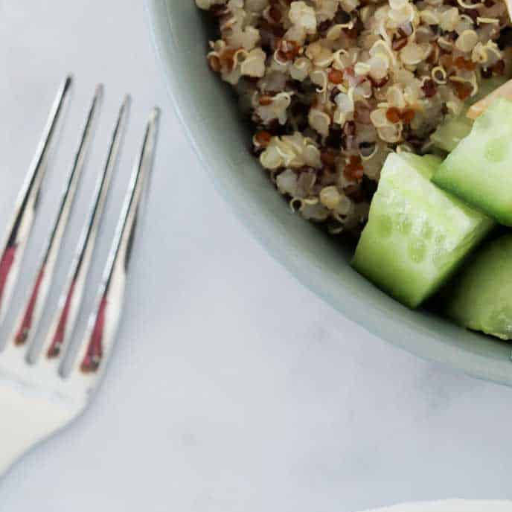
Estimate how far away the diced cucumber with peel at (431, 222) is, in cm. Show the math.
Edge pixels: (437, 165), (353, 264)
Real size ≈ 2.2 cm
Size in the image = sqrt((437 - 353)^2 + (264 - 165)^2) = 130 px
Focal length ≈ 2680 px
Distance = focal length * real size / size in the image = 2680 * 2.2 / 130 = 45.4 cm
